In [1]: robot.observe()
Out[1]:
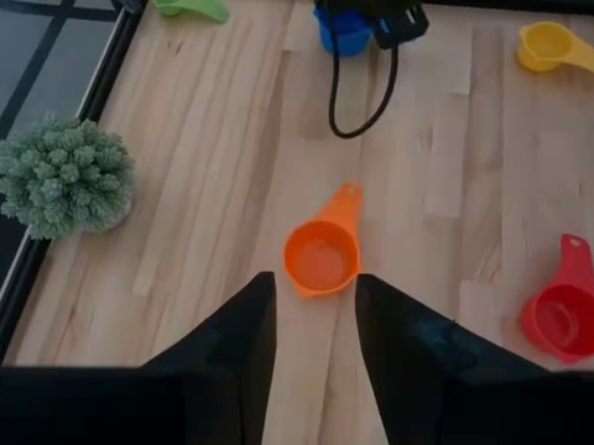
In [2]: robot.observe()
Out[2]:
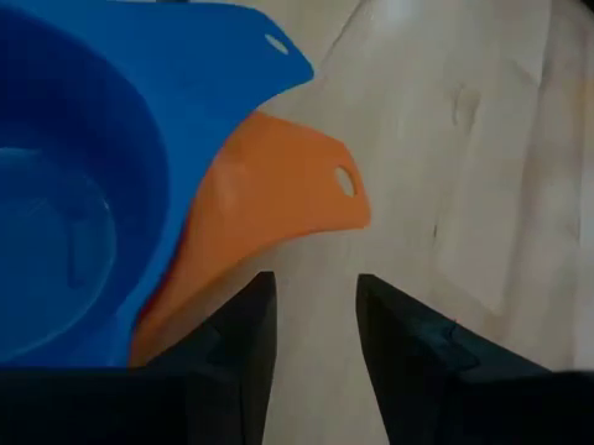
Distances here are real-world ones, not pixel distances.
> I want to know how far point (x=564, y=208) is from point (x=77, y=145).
about 262 millimetres
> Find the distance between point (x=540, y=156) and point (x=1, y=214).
about 278 millimetres
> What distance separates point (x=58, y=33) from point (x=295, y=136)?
about 59 millimetres
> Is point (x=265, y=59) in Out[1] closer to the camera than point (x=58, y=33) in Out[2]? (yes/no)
no
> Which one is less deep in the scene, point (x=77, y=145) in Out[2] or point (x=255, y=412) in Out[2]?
point (x=255, y=412) in Out[2]
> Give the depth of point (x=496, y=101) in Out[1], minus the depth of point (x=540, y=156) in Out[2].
309 millimetres
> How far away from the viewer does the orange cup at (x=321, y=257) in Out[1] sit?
about 488 millimetres
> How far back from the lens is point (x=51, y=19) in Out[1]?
about 1873 millimetres
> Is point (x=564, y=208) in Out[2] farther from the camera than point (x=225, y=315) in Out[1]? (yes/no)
yes
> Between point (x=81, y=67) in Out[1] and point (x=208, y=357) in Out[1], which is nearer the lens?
point (x=208, y=357) in Out[1]
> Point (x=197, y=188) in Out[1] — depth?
about 539 millimetres
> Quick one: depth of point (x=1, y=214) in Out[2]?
about 103 millimetres
